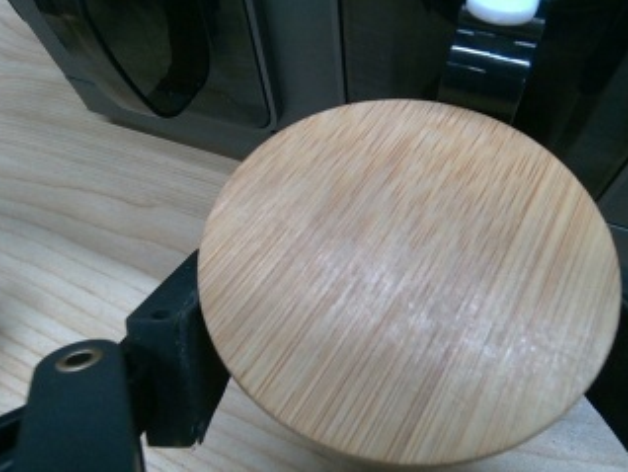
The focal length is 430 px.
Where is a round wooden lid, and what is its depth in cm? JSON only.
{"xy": [409, 275], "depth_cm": 5.9}
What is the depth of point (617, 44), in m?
0.09
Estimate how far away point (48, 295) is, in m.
0.16
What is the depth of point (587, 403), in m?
0.14
